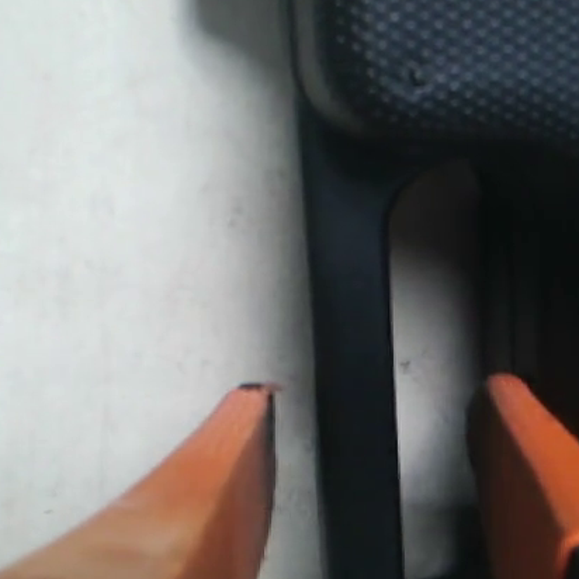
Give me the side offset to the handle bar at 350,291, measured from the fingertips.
Left: 5 millimetres.
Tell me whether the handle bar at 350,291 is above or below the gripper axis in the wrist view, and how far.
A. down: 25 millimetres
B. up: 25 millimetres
B
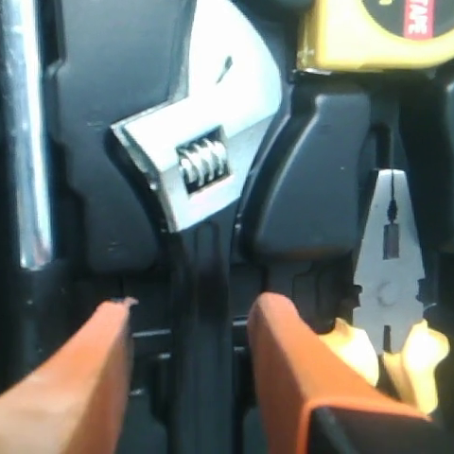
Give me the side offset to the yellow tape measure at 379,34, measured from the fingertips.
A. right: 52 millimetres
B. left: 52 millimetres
A
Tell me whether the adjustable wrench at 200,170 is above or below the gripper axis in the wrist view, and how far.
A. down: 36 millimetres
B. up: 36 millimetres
B
